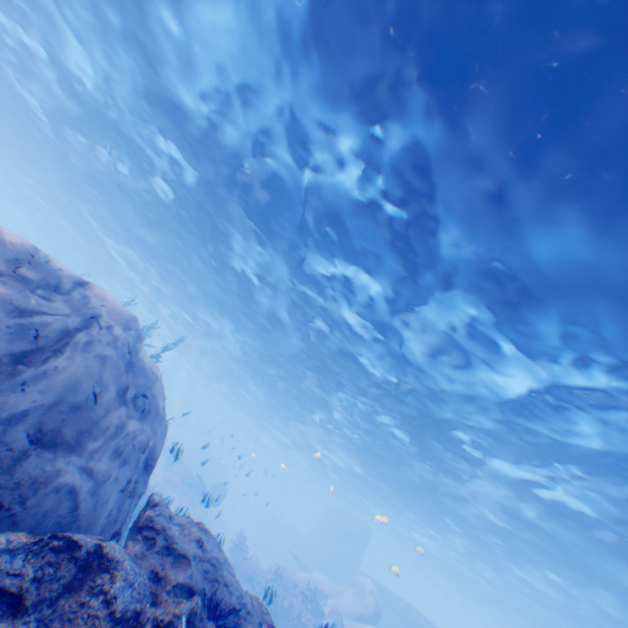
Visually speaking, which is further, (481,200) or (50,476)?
(481,200)

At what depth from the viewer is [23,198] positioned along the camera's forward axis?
37375mm

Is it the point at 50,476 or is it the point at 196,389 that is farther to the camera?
the point at 196,389

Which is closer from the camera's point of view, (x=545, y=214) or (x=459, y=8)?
(x=459, y=8)

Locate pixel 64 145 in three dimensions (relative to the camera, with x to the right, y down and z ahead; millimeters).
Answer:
(-16180, -10903, 20344)

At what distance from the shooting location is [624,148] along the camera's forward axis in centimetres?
583

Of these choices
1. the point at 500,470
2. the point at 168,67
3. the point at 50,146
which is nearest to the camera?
the point at 168,67

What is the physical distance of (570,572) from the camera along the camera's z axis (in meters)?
18.8

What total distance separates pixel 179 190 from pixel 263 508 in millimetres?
48545

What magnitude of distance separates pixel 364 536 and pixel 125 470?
136 feet

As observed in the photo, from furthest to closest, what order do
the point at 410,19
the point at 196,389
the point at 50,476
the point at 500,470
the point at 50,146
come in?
the point at 196,389 → the point at 50,146 → the point at 500,470 → the point at 410,19 → the point at 50,476

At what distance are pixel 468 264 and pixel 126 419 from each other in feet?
30.6

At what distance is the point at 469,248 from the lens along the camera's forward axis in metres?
8.91

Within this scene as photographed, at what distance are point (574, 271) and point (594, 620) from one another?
29.3m

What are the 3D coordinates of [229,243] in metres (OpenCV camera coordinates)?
(-4.45, -3.68, 16.47)

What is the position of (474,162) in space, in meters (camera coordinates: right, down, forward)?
(3.78, -3.57, 7.40)

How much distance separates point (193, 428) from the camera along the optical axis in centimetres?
5544

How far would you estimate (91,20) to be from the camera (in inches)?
454

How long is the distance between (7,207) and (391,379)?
6235cm

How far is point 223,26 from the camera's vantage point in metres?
8.76

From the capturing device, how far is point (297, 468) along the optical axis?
5191cm

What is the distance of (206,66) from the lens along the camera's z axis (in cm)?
996

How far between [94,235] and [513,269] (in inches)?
1370
